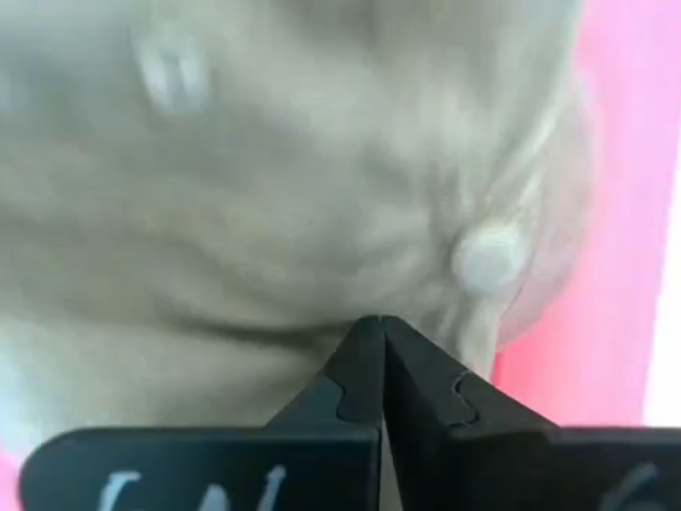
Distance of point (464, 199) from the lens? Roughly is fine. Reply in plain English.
Point (464, 199) is at a depth of 12 centimetres.
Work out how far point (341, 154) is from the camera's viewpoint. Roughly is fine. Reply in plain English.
Along the camera's viewing axis, point (341, 154) is 11 centimetres out.
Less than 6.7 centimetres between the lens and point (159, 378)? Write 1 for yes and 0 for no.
0
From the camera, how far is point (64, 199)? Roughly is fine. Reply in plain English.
In this image, the depth of point (64, 199) is roughly 11 centimetres.
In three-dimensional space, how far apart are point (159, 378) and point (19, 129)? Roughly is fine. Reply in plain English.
In the real scene, point (159, 378) and point (19, 129) are separated by 7 centimetres, point to point.
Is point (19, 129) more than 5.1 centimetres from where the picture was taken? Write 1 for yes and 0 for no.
1
